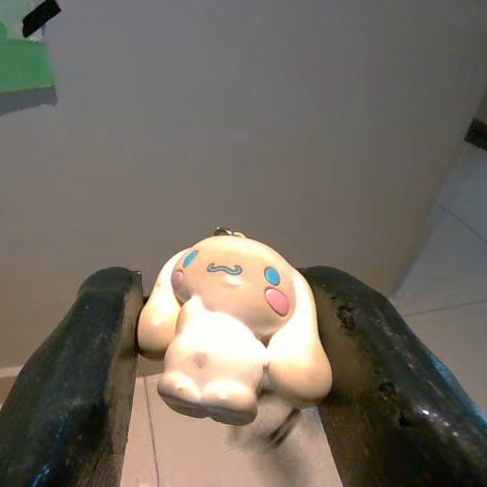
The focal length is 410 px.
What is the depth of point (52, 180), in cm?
61.1
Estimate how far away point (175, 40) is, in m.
0.52
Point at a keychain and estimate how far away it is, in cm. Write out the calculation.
Position in the image: (228, 323)
Opposite edges: (143, 307), (323, 350)
Size in pixels = sqrt((323 - 143)^2 + (350 - 307)^2) = 185 px
Physical size ≈ 3.8 cm
Depth = focal length * physical size / size in pixels = 410 * 3.8 / 185 = 8.4 cm
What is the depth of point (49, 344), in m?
0.07
